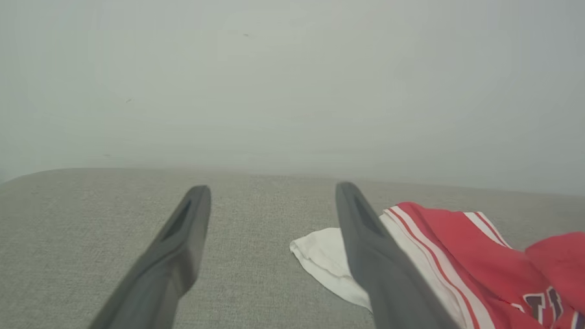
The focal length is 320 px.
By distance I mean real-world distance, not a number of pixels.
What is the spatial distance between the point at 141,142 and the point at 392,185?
45.5cm

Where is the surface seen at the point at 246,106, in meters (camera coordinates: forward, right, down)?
(0.558, -0.082, -0.103)

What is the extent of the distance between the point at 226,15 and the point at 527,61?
0.501m

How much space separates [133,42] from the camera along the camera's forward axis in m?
0.511

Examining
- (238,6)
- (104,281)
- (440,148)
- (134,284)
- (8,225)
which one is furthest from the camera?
(440,148)

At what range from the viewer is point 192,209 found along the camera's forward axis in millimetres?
89

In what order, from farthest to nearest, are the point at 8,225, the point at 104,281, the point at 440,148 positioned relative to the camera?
the point at 440,148 → the point at 8,225 → the point at 104,281

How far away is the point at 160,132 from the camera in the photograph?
0.582 metres

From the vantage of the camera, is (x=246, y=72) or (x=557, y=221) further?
(x=246, y=72)

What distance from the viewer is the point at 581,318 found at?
0.175m

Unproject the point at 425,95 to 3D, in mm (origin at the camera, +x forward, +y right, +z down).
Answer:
(547, 228, -120)

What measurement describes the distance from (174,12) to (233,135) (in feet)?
0.724

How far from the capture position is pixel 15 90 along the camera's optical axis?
0.547m

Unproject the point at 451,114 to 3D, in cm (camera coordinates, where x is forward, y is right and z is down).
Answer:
(56.2, 28.0, -8.9)

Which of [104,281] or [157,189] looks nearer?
[104,281]

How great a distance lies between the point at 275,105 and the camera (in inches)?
21.89

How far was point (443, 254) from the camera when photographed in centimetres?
28.2

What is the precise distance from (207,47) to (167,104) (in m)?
0.125

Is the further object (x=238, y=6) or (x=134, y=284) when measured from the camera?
(x=238, y=6)

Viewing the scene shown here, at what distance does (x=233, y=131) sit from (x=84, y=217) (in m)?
0.303

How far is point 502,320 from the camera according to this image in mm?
216

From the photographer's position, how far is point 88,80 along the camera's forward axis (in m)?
0.540

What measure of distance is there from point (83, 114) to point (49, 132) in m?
0.088
